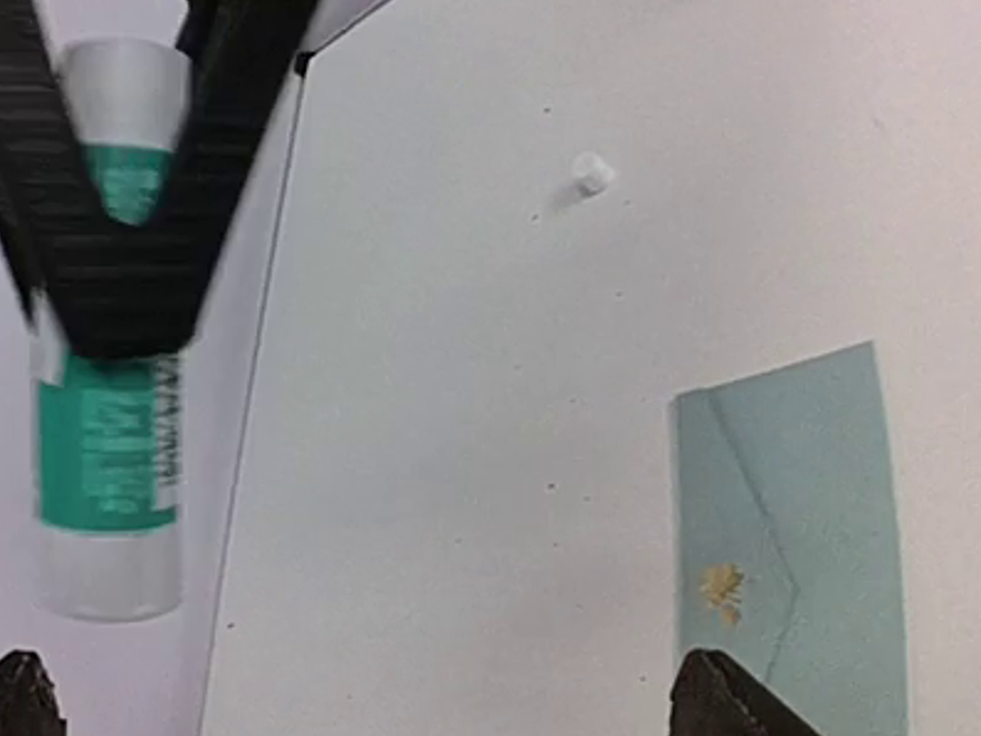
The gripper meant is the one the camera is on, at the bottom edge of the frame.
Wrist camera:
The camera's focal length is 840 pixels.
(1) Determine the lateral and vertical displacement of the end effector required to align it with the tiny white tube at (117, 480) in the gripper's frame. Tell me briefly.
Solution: You'd move 3.0cm left and 2.4cm up.
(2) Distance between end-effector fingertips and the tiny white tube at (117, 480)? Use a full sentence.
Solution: The distance separating the tiny white tube at (117, 480) from the fingertips is 4.1cm.
